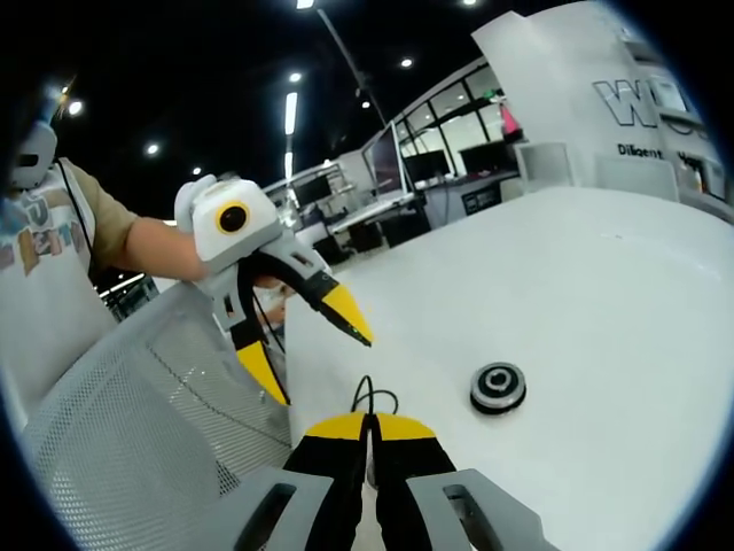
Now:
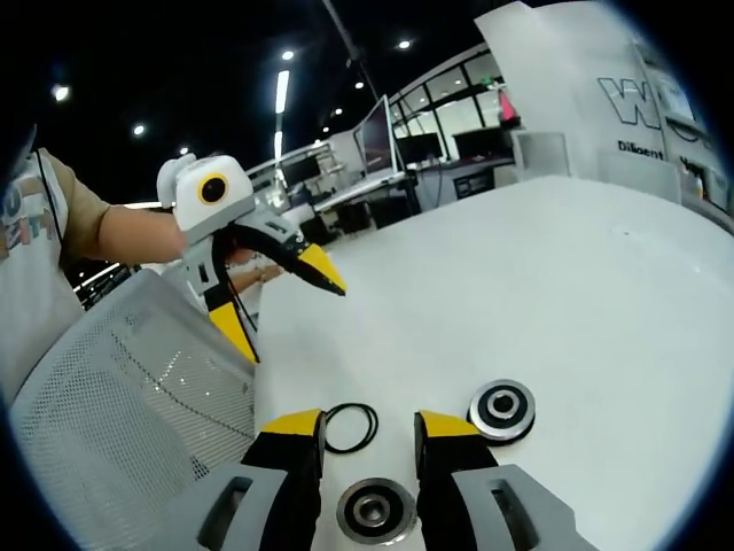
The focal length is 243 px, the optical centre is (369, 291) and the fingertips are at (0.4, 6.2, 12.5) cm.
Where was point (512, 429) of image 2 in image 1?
[506, 398]
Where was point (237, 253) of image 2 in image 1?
[265, 279]
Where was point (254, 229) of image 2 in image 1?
[279, 260]
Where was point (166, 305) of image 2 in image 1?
[197, 320]
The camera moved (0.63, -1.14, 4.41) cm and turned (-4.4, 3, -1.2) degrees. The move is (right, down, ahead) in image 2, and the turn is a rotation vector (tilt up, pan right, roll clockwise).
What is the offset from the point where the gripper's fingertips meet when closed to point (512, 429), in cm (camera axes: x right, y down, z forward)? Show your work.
Match in image 1: (506, 398)
Lens distortion: too large to triangulate
Depth by eye ≈ 9.9 cm
Right of the camera ≈ 7.7 cm
Down from the camera ≈ 7.4 cm
Offset = (right, down, depth) - fingertips = (7.7, 7.4, 9.9) - (0.4, 6.2, 12.5) = (7.3, 1.2, -2.6) cm
Is that point where the fingertips would close? no
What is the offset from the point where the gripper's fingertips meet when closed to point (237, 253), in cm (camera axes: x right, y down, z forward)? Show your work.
Match in image 1: (265, 279)
Lens distortion: too large to triangulate
Depth by eye ≈ 22.4 cm
Right of the camera ≈ -13.7 cm
Down from the camera ≈ -4.0 cm
Offset = (right, down, depth) - fingertips = (-13.7, -4.0, 22.4) - (0.4, 6.2, 12.5) = (-14.1, -10.2, 9.9) cm
Is that point where the fingertips would close? no
